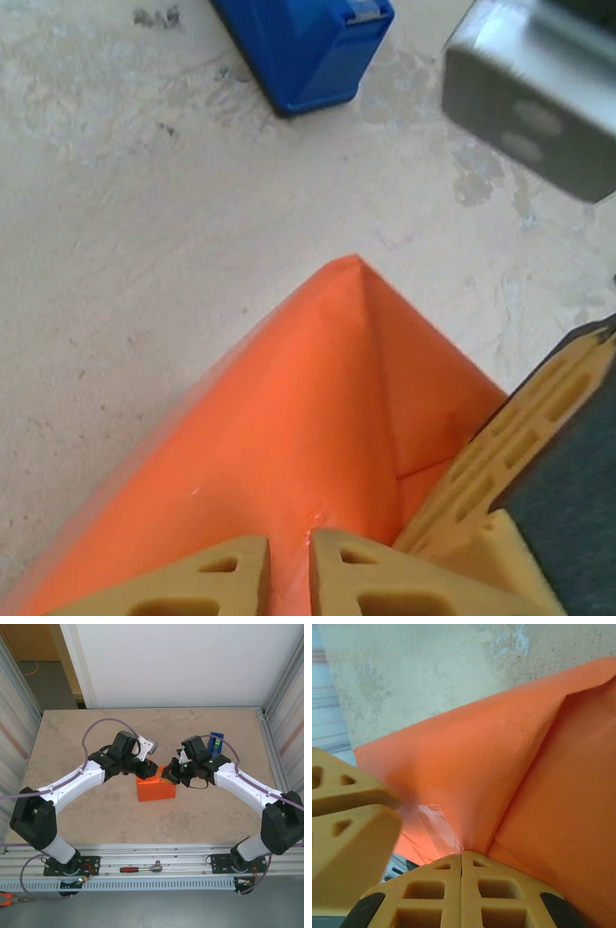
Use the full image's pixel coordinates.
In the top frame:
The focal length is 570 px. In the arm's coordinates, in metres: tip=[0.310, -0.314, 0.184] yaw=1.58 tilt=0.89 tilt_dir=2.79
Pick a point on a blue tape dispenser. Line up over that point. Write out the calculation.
Blue tape dispenser: at (308, 51)
Where the gripper would land: (263, 555)
Offset right in the image ~ 0.061 m
Offset up in the image ~ 0.253 m
Image right, in the arm's axes = (cos(yaw), sin(yaw)) = (cos(1.58), sin(1.58)) = (-0.009, 1.000)
Image up, in the arm's axes = (-sin(yaw), cos(yaw)) = (-1.000, -0.009)
Move = offset right * image right + offset up * image up = 0.061 * (-0.009, 1.000) + 0.253 * (-1.000, -0.009) = (-0.254, 0.059) m
New position = tip + move = (0.310, -0.314) + (-0.254, 0.059) = (0.056, -0.255) m
Length of the move = sqrt((-0.254)**2 + 0.059**2) = 0.261 m
Lined up before the move (within 0.02 m)? 0.261 >= 0.02, so no
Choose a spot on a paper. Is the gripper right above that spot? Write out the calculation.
Paper: at (303, 425)
Where the gripper would land: (263, 555)
Offset right in the image ~ 0.008 m
Offset up in the image ~ 0.025 m
Image right, in the arm's axes = (cos(yaw), sin(yaw)) = (cos(1.58), sin(1.58)) = (-0.009, 1.000)
Image up, in the arm's axes = (-sin(yaw), cos(yaw)) = (-1.000, -0.009)
Move = offset right * image right + offset up * image up = 0.008 * (-0.009, 1.000) + 0.025 * (-1.000, -0.009) = (-0.025, 0.008) m
New position = tip + move = (0.310, -0.314) + (-0.025, 0.008) = (0.285, -0.306) m
Length of the move = sqrt((-0.025)**2 + 0.008**2) = 0.026 m
Lined up (within 0.02 m)? 0.026 >= 0.02, so no
